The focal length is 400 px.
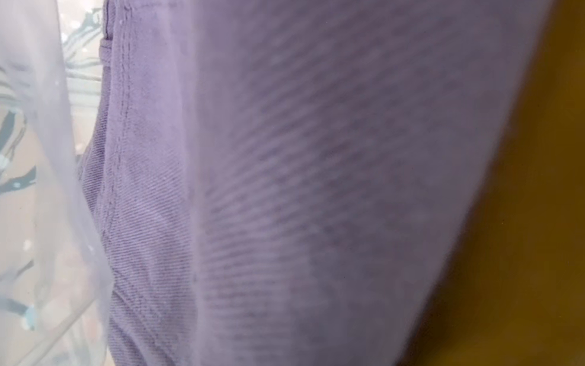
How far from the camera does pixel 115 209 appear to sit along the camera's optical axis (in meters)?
0.168

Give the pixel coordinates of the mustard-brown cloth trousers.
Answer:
(576, 213)

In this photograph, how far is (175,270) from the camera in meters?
0.135

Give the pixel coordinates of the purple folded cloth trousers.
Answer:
(299, 152)

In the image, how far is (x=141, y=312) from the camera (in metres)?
0.149

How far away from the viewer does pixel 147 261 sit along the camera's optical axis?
0.479 feet

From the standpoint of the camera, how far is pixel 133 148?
0.506 ft

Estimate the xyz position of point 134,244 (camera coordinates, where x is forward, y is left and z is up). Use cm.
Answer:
(15.3, 6.4, -2.3)

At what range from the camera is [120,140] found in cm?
16.4

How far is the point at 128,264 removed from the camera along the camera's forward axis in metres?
0.159

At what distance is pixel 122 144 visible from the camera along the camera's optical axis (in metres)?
0.162

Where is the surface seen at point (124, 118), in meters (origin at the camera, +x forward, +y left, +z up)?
(0.160, 0.070, 0.025)
